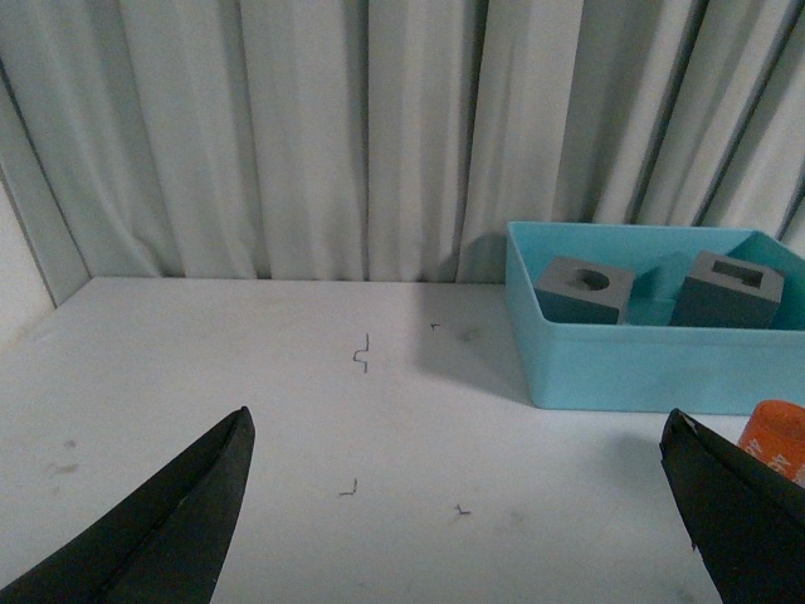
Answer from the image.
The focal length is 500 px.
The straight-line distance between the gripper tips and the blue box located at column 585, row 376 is 388 mm.
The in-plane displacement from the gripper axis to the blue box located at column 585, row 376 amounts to 158 mm right and 210 mm down.
